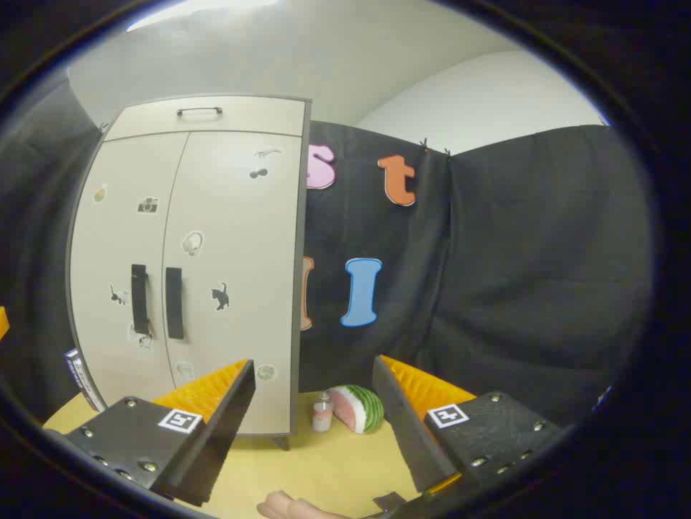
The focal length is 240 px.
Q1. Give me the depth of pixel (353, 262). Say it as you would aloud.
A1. Nine hundred eighteen millimetres.

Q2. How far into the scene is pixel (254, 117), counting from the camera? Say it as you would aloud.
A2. Four hundred twenty-four millimetres.

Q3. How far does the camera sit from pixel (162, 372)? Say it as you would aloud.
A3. Three hundred fourteen millimetres.

